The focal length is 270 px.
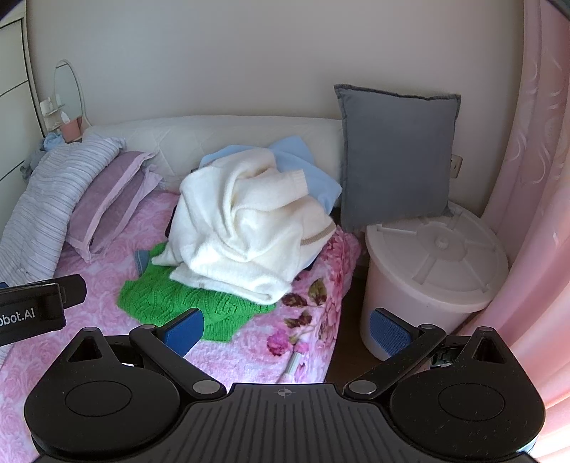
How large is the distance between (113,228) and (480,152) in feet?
4.391

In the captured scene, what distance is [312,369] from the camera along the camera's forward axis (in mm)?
583

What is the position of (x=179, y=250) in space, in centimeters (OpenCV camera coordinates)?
(-23.1, 0.1, 55.3)

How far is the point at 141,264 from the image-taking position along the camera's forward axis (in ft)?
2.339

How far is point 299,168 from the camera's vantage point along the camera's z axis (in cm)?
68.0

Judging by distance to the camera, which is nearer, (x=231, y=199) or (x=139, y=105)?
(x=231, y=199)

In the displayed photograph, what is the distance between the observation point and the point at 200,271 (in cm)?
54.1

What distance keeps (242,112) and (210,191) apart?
1.606 feet

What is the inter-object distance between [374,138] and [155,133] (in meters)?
0.803

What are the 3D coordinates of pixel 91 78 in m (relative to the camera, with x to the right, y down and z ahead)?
(-1.077, -0.954, 0.958)

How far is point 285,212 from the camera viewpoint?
0.594 metres

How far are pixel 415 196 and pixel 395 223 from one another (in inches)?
4.21

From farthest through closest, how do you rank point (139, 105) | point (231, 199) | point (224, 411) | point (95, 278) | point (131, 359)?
point (139, 105) → point (95, 278) → point (231, 199) → point (131, 359) → point (224, 411)

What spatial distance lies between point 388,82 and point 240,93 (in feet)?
1.763

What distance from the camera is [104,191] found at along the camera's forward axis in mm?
735

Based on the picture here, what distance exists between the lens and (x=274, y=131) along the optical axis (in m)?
0.781

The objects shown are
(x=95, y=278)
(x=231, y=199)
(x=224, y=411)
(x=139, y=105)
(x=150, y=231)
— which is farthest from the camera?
(x=139, y=105)

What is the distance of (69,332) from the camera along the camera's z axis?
21.51 inches

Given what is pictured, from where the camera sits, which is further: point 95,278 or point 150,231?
point 150,231

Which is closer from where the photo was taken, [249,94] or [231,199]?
[231,199]

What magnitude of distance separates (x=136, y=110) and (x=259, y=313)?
3.821ft

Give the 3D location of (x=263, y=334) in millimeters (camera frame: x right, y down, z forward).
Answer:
(-48, 189, 581)

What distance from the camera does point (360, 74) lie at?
718 millimetres
